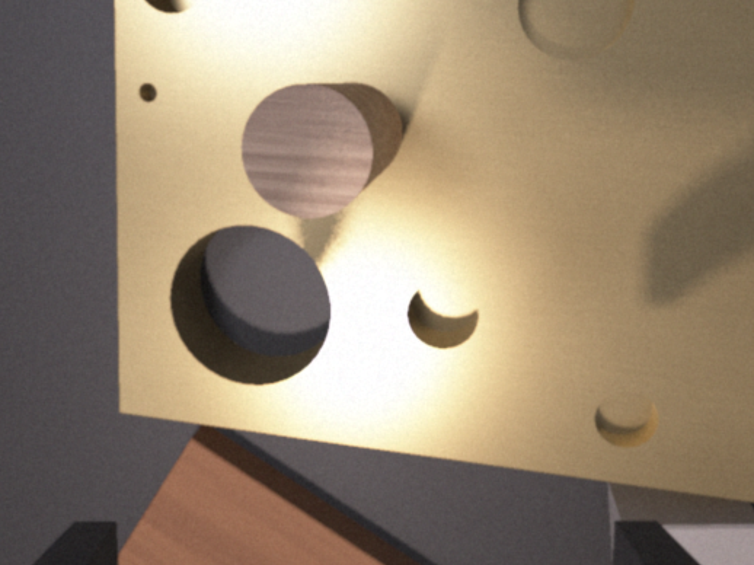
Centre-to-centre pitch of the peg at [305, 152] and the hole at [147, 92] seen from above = 2.2 inches
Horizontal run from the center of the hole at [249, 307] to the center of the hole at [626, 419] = 4.1 inches
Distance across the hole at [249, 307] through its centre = 1.8 inches
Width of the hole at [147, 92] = 0.2 inches
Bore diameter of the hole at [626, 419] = 0.6 inches
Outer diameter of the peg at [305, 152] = 1.0 inches
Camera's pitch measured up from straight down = 18°
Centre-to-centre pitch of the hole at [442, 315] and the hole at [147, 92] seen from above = 3.9 inches
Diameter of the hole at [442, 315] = 0.8 inches
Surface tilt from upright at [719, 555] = 90°
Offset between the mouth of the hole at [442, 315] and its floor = 0.5 inches
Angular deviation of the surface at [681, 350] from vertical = 90°
